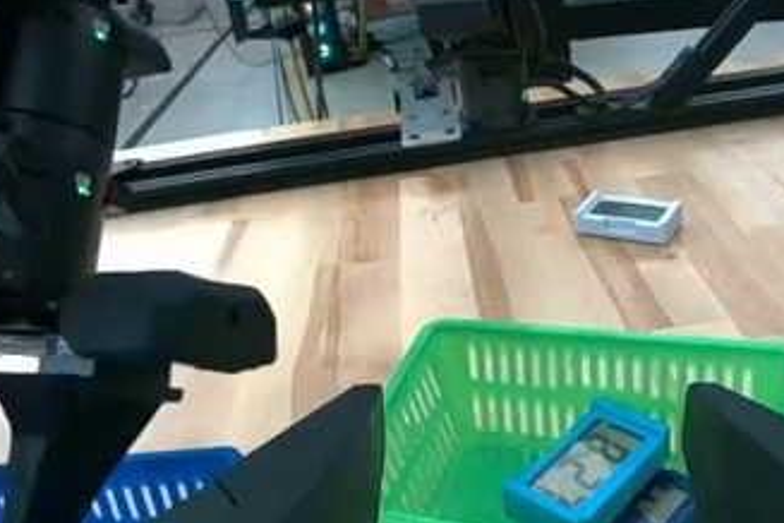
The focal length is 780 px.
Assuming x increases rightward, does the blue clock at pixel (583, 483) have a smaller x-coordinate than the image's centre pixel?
no
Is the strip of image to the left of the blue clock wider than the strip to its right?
yes
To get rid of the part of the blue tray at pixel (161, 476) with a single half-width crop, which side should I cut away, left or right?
left
